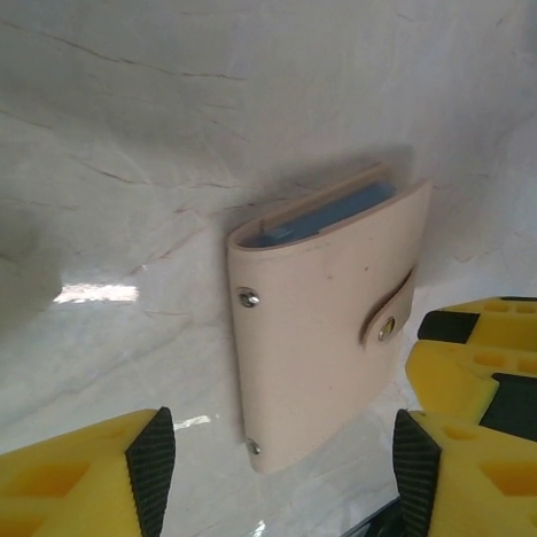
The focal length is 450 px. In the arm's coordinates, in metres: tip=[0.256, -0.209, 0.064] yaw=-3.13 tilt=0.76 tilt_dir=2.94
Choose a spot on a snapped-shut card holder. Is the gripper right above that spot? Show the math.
Snapped-shut card holder: pixel (327, 319)
Going straight down, the gripper lands at: (161, 319)
Gap right in the picture ~ 0.046 m
Gap up in the picture ~ -0.016 m
Picture right, in the arm's axes = (cos(yaw), sin(yaw)) = (cos(-3.13), sin(-3.13)) = (-1.000, -0.012)
Picture up, in the arm's axes = (-sin(yaw), cos(yaw)) = (0.012, -1.000)
Move = gap right * picture right + gap up * picture up = 0.046 * (-1.000, -0.012) + (-0.016) * (0.012, -1.000) = (-0.046, 0.015) m
Target = tip + move = (0.256, -0.209) + (-0.046, 0.015) = (0.210, -0.194) m
Distance to move = sqrt((-0.046)**2 + 0.015**2) = 0.048 m
Lined up (within 0.02 m)? 0.048 >= 0.02, so no
